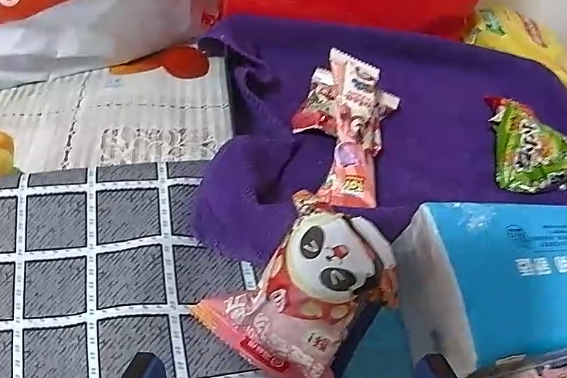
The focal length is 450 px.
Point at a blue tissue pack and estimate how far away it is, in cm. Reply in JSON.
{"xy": [506, 286], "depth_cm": 19.1}
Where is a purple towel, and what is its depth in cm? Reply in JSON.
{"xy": [436, 141], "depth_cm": 32.6}
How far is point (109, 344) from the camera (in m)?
0.20
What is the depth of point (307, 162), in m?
0.29
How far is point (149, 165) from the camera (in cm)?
25.7
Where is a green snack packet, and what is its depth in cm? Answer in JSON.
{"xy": [538, 158], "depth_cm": 29.1}
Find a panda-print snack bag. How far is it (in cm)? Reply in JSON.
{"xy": [331, 263], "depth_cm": 17.9}
